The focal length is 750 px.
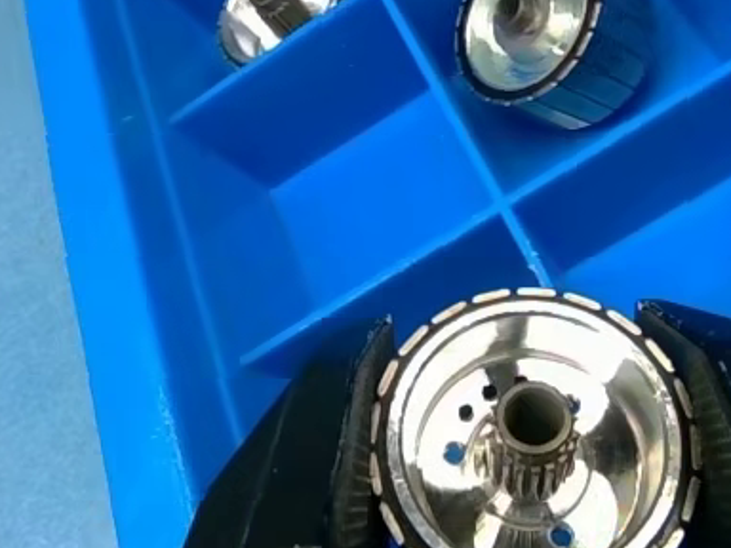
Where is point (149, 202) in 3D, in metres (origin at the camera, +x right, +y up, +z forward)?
(-0.038, 0.013, 0.137)

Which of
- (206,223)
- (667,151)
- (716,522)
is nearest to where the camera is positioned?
(716,522)

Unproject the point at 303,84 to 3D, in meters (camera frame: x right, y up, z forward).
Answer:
(-0.013, 0.041, 0.163)

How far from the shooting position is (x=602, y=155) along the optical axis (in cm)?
11.7

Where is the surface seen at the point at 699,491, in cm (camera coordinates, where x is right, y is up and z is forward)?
(3.7, -2.4, 8.0)

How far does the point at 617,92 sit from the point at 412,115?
51 mm

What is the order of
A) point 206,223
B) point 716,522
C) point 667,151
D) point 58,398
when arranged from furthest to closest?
point 58,398, point 206,223, point 667,151, point 716,522

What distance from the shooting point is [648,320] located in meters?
0.097

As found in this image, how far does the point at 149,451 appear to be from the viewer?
11.3cm

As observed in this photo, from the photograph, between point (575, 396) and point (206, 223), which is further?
point (206, 223)

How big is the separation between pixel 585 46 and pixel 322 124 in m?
0.065

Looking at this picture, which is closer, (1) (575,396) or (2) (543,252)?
(1) (575,396)

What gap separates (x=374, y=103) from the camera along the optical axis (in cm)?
17.4

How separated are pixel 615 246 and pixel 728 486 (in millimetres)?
76

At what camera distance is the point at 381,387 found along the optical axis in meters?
0.091

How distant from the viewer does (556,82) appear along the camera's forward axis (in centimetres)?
13.9

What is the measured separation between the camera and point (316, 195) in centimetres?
18.2

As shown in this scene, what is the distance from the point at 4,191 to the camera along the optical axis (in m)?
0.252

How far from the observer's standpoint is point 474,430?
86 mm

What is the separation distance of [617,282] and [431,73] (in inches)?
2.16

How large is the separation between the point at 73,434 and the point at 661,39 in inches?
6.89

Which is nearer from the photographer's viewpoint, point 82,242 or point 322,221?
point 82,242

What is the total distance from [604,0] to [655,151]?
0.108ft
